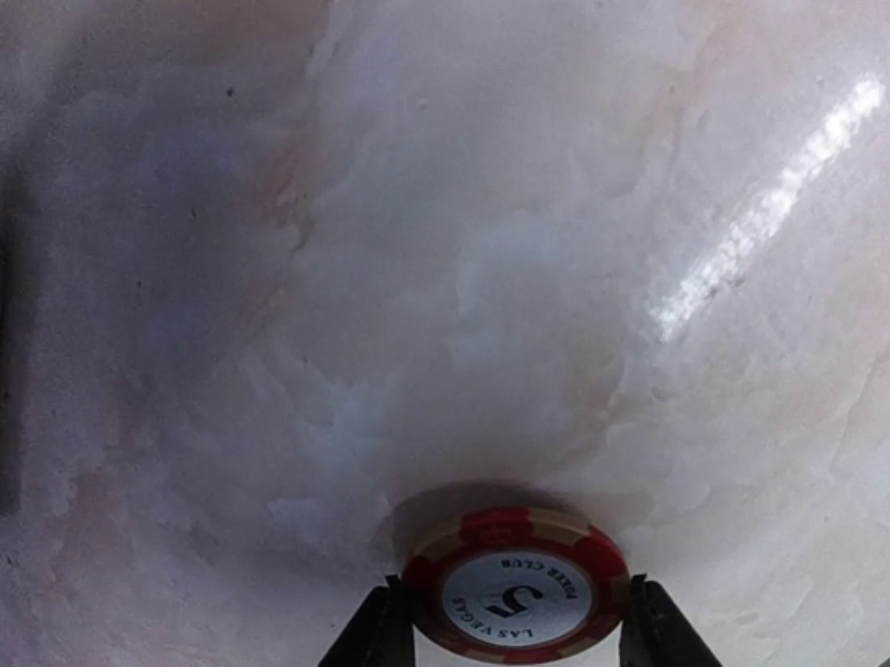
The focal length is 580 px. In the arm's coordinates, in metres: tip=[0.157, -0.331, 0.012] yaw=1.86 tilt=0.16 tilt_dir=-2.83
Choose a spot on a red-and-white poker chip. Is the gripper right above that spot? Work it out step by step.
Red-and-white poker chip: pixel (514, 584)
Spot straight below the gripper: (514, 610)
Error right in the image ~ 0.000 m
Error up in the image ~ 0.010 m
Image right, in the arm's axes = (cos(yaw), sin(yaw)) = (cos(1.86), sin(1.86)) = (-0.285, 0.958)
Image up, in the arm's axes = (-sin(yaw), cos(yaw)) = (-0.958, -0.285)
Move = error right * image right + error up * image up = 0.000 * (-0.285, 0.958) + 0.010 * (-0.958, -0.285) = (-0.010, -0.003) m
Target = tip + move = (0.157, -0.331) + (-0.010, -0.003) = (0.147, -0.334) m
Length of the move = sqrt((-0.010)**2 + (-0.003)**2) = 0.010 m
Lined up (within 0.02 m)? 0.010 < 0.02, so yes
